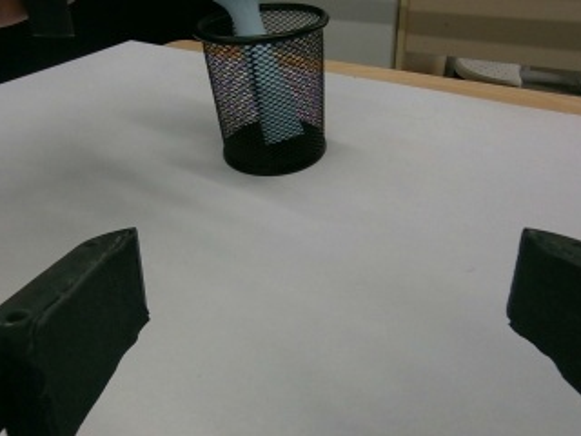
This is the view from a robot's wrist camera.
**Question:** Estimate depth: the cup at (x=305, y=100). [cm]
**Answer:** 26.8 cm

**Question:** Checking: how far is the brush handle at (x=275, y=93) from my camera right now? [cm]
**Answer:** 25.6 cm

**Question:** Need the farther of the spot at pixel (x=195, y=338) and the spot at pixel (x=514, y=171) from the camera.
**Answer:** the spot at pixel (x=514, y=171)

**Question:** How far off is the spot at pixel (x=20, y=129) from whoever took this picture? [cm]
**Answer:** 38.7 cm

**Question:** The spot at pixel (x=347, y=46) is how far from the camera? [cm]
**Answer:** 150.5 cm

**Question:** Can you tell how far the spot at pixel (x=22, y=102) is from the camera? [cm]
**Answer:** 44.6 cm

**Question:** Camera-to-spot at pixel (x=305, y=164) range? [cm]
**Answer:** 29.4 cm

